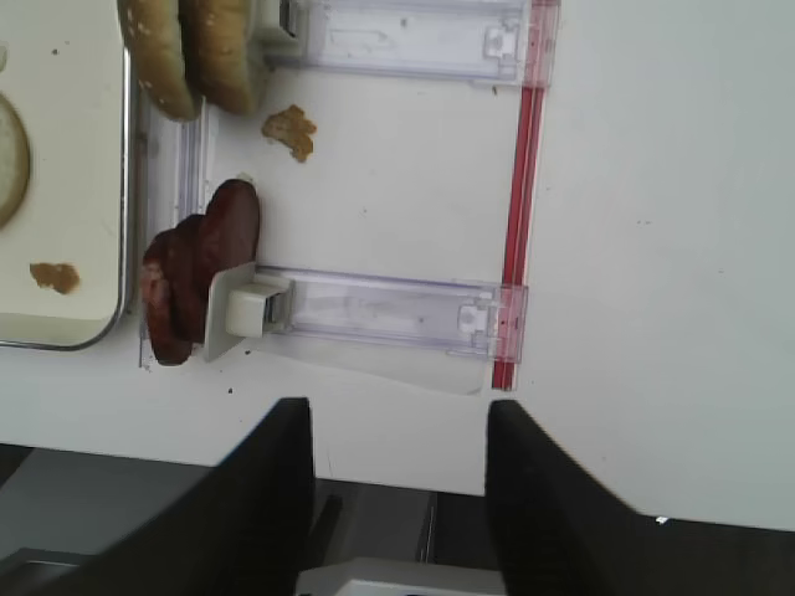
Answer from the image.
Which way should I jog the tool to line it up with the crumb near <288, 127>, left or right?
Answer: From the hand's current position, the crumb near <288, 127> is to the left.
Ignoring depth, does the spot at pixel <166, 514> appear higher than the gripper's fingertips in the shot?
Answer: No.
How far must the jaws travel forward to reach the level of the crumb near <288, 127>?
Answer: In the pointing direction, the distance still to close between the jaws and the crumb near <288, 127> is 0.203 metres.
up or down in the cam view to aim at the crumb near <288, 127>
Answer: In this camera frame, the fingers aim at the crumb near <288, 127> once they move up.
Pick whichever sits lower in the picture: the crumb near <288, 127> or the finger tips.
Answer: The finger tips are lower in the picture.
